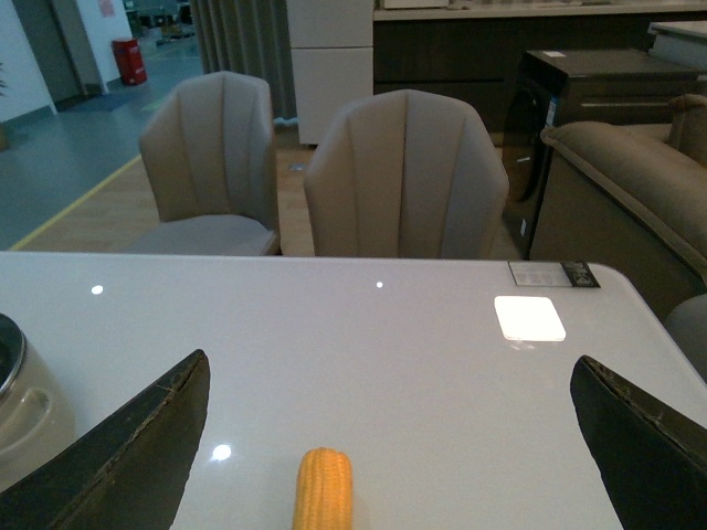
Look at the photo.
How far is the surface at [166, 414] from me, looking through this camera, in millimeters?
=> 79 mm
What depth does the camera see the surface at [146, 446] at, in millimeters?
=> 73 mm
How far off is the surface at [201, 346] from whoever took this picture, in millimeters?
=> 628 mm
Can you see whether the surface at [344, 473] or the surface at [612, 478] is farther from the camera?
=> The surface at [344, 473]
